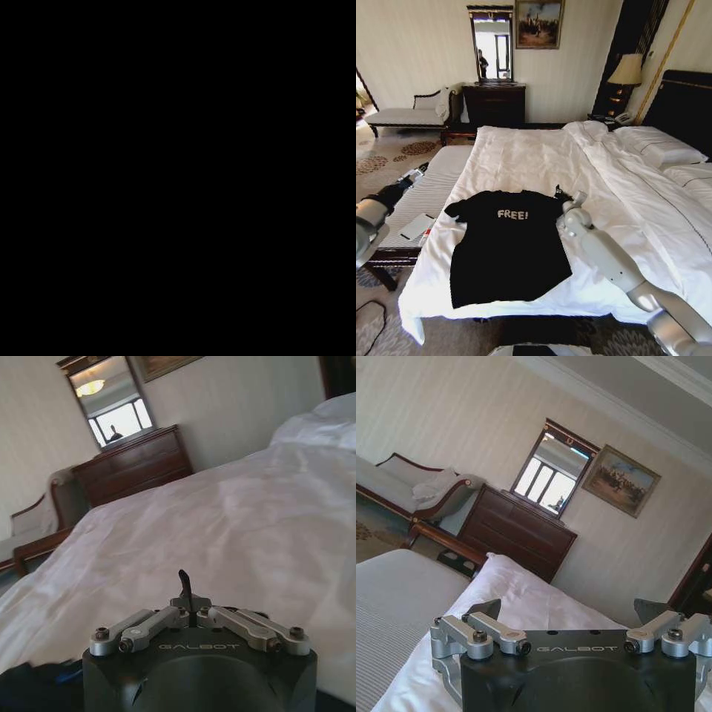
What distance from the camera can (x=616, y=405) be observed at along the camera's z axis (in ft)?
11.40

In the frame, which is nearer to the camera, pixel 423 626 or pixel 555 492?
pixel 423 626

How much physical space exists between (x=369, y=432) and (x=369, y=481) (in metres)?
1.01

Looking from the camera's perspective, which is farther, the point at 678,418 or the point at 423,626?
the point at 678,418

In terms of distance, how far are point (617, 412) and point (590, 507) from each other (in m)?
1.20

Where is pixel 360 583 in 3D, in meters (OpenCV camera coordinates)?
(-0.647, 0.188, 1.129)

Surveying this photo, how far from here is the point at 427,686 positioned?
60.7 centimetres

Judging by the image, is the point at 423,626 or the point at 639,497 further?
the point at 639,497

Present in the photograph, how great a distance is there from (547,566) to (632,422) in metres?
2.04

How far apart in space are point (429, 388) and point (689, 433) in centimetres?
307.1

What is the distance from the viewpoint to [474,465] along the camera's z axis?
3634mm

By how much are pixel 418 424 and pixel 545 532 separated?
201.7 cm

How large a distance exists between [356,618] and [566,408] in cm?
326.1

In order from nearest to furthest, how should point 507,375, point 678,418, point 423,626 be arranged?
point 423,626, point 678,418, point 507,375

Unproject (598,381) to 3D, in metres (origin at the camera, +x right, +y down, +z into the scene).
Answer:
(0.726, -1.721, 3.267)

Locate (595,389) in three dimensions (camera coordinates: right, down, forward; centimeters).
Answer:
(72.6, -170.7, 342.6)

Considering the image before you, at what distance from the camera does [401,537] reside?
2.97 m

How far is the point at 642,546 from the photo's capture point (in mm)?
3688

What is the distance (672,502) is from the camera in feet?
11.83

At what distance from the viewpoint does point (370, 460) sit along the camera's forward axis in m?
3.66

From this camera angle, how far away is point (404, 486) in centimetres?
332.0

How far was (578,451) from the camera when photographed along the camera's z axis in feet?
11.58

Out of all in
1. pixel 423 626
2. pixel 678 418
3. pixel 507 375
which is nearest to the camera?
pixel 423 626
